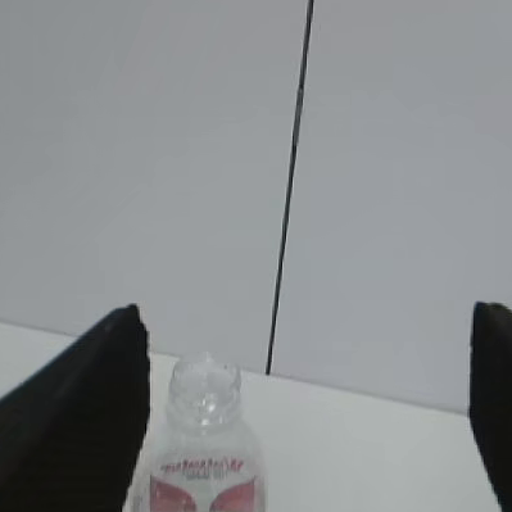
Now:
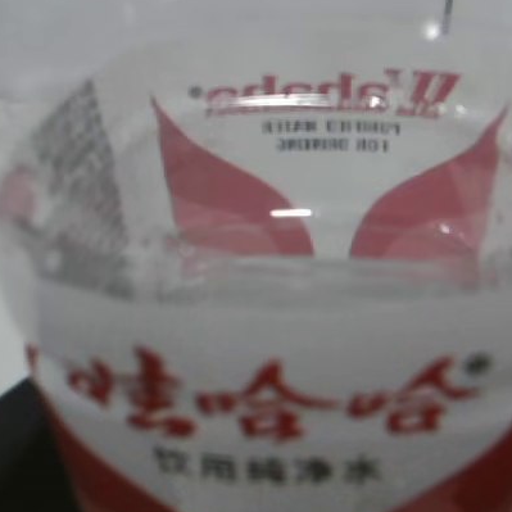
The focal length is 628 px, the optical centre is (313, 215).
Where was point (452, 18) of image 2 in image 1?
[279, 302]
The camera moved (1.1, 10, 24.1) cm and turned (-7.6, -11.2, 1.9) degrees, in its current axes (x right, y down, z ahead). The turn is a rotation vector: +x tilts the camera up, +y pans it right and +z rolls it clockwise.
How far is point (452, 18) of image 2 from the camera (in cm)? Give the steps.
Same point in image 1: (279, 302)
Lens distortion: small
Corrected for the turn = (279, 302) rotated by (7.6, 11.2, -1.9) degrees = (404, 217)
Disparity in y = 217 - 18 = 199 px
Pixels from centre = 217 - 215 = 2 px
Depth = (focal length * move down - pixels from centre * move ahead) / disparity = (628 * 10 - 2 * 24.1) / 199 = (6280 - 48.2) / 199 = 6231.8 / 199 = 31.3 cm
